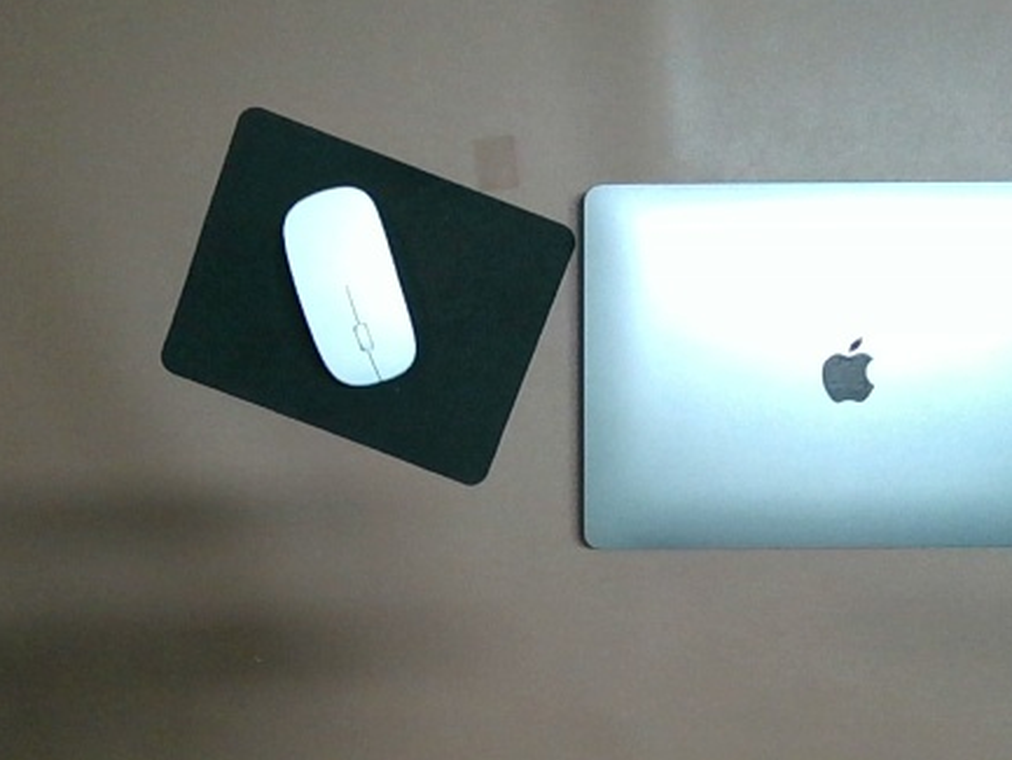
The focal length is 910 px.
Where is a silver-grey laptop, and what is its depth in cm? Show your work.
Pixel: (830, 363)
Endpoints: (849, 185), (852, 545)
Size in pixels = sqrt((852 - 849)^2 + (545 - 185)^2) = 360 px
Physical size ≈ 20.8 cm
Depth = focal length * physical size / size in pixels = 910 * 20.8 / 360 = 52.6 cm
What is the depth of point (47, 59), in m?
0.51
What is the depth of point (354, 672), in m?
0.56
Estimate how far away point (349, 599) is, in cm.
55.8
